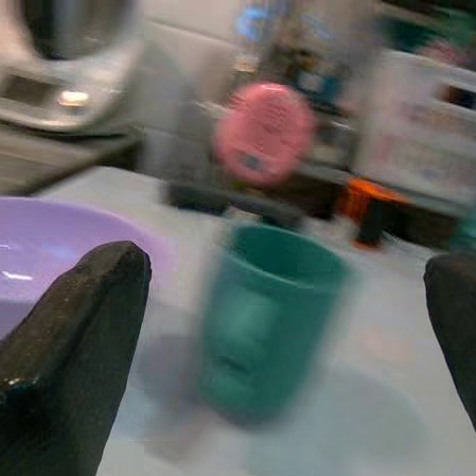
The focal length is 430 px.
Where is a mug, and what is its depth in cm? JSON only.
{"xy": [278, 285], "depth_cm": 20.3}
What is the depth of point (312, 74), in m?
0.881
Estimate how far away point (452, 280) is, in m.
0.088
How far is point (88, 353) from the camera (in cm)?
6.6
